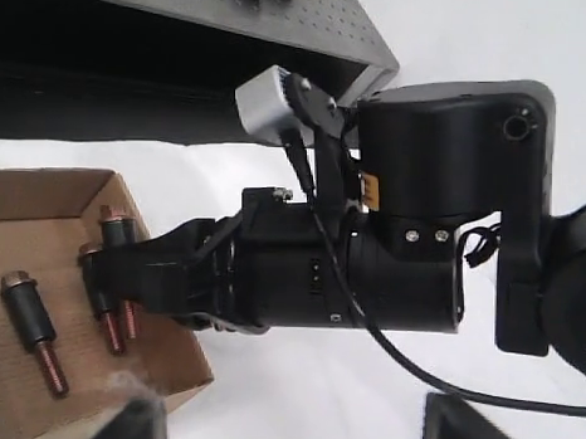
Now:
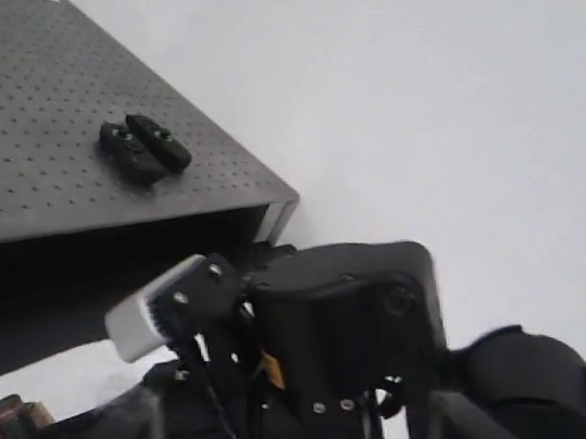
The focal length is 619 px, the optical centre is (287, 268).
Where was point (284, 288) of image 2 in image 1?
moved
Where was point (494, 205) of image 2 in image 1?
out of view
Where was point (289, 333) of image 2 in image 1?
moved
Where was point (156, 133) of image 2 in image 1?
out of view
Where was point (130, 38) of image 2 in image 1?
out of view
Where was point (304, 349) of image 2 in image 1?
moved
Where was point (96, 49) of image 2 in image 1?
out of view
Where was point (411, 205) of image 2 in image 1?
hidden
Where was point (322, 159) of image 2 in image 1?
[439, 30]
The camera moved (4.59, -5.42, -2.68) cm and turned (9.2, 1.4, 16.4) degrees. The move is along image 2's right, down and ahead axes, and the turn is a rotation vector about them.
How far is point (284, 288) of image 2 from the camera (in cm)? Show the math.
Match in image 1: it moved, so can't triangulate
Depth by eye: about 26.0 cm
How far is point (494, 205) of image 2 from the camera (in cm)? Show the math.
Match in image 1: out of view, so can't triangulate
Depth by eye: about 67.8 cm
